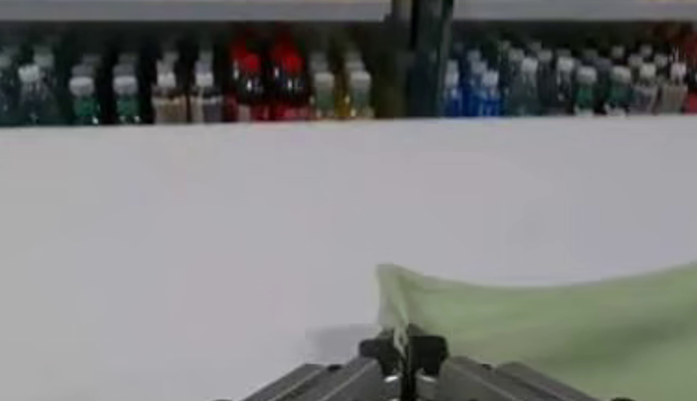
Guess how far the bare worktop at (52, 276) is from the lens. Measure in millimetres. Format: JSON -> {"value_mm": 282}
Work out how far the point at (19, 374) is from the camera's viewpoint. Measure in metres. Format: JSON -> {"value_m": 0.235}
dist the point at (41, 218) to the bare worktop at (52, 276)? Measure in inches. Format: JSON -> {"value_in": 2.0}
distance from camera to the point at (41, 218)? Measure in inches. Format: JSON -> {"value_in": 12.6}
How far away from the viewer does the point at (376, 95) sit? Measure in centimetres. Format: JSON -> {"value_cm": 121.9}
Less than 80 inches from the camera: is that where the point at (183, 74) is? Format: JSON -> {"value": true}
